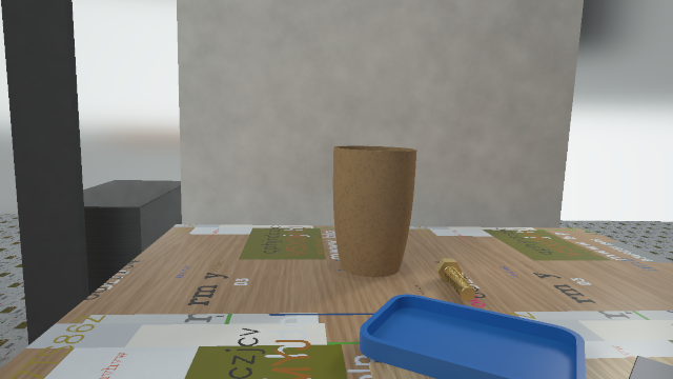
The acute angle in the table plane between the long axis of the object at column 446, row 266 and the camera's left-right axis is 89 degrees.
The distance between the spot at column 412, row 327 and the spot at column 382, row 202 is 0.12 m.
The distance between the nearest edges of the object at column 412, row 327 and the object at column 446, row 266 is 0.03 m.
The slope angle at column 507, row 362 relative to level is 0 degrees.
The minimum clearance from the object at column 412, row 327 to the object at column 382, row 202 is 0.07 m.
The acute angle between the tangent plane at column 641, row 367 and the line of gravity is 90 degrees.
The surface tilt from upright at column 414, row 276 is 90 degrees.
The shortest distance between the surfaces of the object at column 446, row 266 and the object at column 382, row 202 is 0.03 m.
